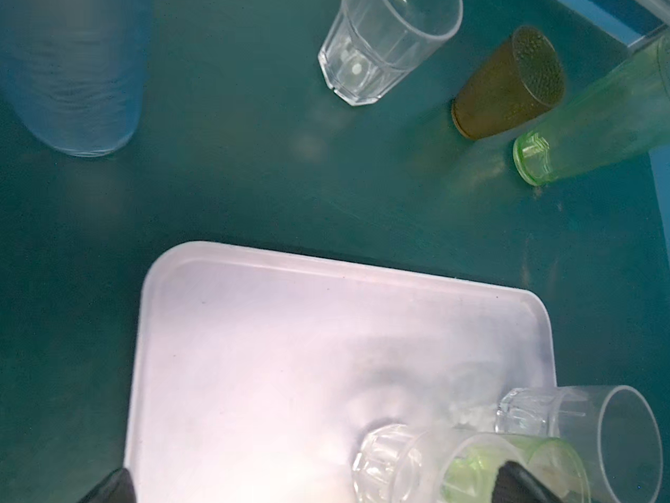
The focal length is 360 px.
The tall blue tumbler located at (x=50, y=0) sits 0.154 m from the gripper's fingertips.
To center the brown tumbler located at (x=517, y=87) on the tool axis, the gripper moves 0.182 m right and 0.084 m up.
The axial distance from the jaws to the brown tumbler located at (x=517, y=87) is 0.280 m.
